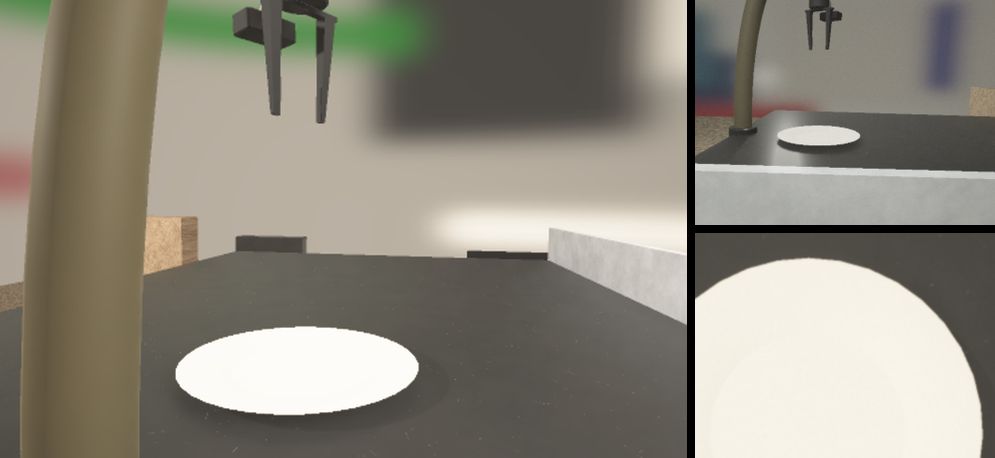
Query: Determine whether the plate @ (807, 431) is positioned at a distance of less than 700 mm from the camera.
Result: Yes
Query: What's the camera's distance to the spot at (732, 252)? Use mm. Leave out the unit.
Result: 363
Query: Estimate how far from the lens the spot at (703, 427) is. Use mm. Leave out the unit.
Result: 351
